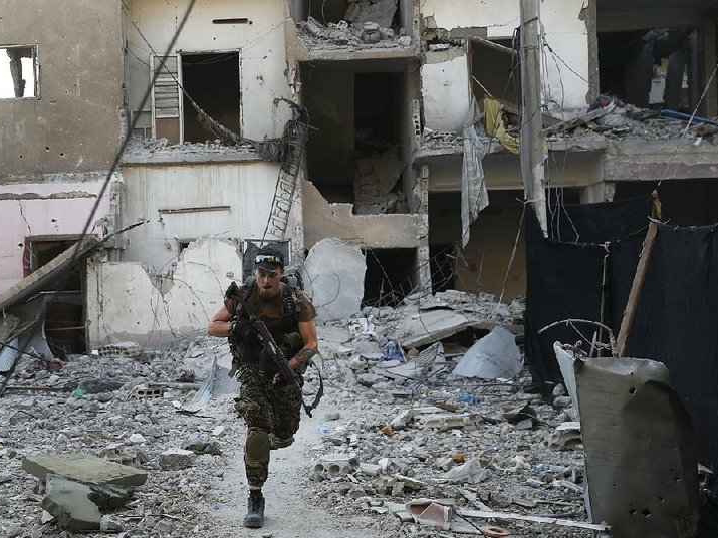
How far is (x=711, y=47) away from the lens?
19.8 m

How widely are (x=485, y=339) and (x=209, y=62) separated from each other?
9562 millimetres

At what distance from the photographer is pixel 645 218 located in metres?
8.55

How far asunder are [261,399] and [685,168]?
13.9m

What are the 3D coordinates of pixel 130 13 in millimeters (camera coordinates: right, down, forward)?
(-4869, -5435, 18856)

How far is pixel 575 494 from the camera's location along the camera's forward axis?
18.9 ft

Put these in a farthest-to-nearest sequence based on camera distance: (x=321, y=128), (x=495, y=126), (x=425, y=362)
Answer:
(x=321, y=128), (x=495, y=126), (x=425, y=362)

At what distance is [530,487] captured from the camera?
6087 millimetres

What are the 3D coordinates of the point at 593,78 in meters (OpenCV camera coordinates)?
(4.79, -3.88, 18.13)

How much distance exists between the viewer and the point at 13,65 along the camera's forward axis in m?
18.4

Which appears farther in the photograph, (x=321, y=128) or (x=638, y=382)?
(x=321, y=128)

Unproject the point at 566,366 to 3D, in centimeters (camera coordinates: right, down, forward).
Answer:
(115, 54, 491)

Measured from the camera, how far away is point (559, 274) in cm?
956

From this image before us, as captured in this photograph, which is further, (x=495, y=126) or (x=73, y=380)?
(x=495, y=126)

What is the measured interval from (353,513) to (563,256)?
4771mm

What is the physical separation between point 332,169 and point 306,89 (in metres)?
1.98

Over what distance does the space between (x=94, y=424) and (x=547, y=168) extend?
11.7m

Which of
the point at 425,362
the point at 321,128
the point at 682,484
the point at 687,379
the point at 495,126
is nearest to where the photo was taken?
the point at 682,484

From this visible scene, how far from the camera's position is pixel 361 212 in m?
19.9

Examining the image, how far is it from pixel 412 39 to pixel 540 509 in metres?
13.9

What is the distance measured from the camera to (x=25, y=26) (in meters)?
18.1

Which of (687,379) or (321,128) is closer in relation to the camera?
(687,379)

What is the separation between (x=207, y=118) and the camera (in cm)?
1794
